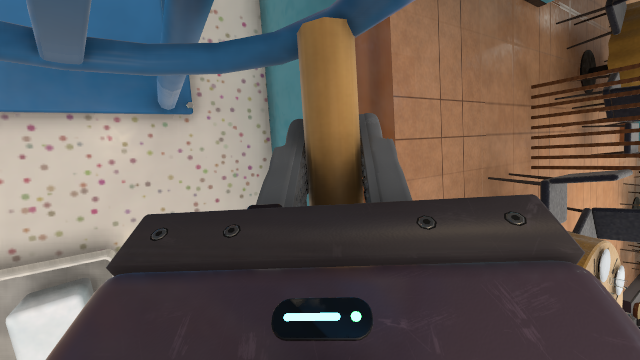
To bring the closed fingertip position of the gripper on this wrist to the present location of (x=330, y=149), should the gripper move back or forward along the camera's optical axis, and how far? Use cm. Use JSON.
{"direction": "back", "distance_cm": 4.1}

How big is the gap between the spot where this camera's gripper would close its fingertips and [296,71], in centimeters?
35.7

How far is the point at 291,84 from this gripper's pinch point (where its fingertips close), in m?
0.370

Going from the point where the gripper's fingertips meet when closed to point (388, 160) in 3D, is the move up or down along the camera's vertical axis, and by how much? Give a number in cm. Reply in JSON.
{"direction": "down", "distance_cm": 2.0}

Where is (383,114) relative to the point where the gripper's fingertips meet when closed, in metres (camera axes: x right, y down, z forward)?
(0.078, -0.062, 0.224)

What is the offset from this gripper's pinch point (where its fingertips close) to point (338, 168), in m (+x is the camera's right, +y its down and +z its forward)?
(0.000, 0.023, -0.040)

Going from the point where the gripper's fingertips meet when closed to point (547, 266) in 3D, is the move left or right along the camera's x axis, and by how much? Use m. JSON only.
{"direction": "right", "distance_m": 0.038}

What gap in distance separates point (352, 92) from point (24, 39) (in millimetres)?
149

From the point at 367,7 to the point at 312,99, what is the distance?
4.0cm

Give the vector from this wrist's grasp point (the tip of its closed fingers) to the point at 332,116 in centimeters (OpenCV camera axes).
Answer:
(-0.3, 0.1, -4.2)

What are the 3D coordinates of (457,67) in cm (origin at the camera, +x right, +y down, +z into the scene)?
(114.5, -93.7, 234.9)

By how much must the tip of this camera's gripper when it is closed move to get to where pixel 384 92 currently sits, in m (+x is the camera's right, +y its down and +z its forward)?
(0.080, -0.092, 0.223)

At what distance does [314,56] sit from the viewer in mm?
119

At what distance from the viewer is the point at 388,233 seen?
6.9 centimetres

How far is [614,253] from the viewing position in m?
2.393

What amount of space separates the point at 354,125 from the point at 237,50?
0.271 ft

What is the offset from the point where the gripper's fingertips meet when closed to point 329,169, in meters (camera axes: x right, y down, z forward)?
(-0.004, 0.023, -0.039)

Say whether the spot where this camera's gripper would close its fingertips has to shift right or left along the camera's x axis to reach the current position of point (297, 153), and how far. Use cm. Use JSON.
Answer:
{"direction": "left", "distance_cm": 1.8}

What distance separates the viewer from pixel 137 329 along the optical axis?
0.056m

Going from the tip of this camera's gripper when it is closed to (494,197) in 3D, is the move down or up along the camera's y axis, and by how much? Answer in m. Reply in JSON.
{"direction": "down", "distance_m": 0.032}
